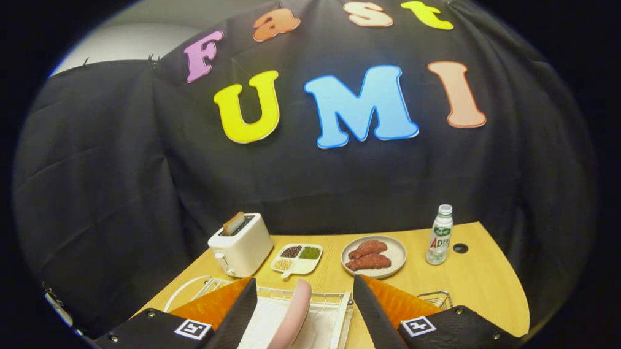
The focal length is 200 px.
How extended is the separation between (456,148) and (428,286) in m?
0.533

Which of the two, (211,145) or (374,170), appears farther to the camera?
(211,145)

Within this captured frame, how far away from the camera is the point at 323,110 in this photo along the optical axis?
0.679m

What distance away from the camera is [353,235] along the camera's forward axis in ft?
2.368

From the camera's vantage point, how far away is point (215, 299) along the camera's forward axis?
9.0 centimetres

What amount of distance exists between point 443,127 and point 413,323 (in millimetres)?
725

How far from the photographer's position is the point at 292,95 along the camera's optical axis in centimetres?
69.1

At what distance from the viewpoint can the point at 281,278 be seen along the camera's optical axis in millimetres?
530

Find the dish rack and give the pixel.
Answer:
(332, 339)

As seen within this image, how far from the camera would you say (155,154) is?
84.7cm

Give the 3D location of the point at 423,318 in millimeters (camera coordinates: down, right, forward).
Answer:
(74, 55, 58)

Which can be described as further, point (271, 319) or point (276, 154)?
point (276, 154)

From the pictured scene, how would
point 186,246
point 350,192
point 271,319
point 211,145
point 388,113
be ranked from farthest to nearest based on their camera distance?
point 186,246 > point 211,145 > point 350,192 > point 388,113 > point 271,319

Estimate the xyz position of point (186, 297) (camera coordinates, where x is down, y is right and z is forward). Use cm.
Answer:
(44.9, -41.7, 44.6)

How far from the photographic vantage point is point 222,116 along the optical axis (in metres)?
0.769

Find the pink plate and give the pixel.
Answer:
(289, 327)

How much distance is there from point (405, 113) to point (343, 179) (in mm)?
352

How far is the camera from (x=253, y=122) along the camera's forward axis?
2.440 feet

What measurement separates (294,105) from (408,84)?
0.424 metres
